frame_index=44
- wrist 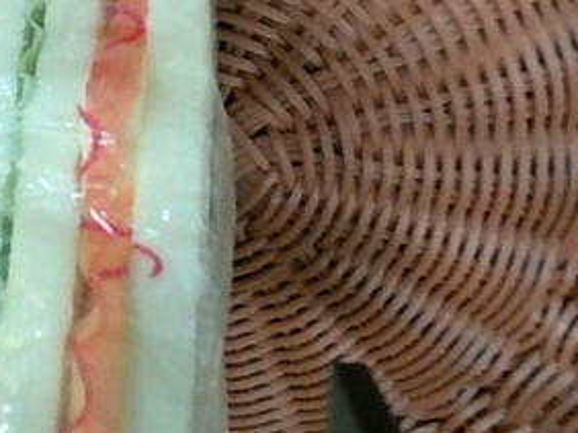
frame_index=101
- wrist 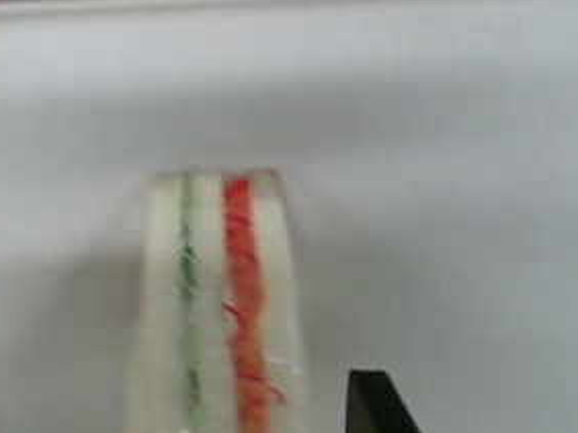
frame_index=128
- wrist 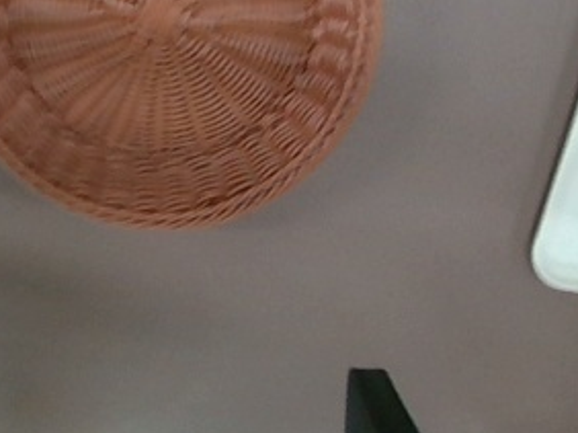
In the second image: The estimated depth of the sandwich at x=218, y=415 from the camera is 0.258 meters.
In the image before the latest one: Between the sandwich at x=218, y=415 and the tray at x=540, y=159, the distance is 0.167 meters.
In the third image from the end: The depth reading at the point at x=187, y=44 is 0.153 meters.
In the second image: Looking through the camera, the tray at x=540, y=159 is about 0.333 meters away.
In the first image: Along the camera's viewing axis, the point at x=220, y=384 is 0.158 meters out.
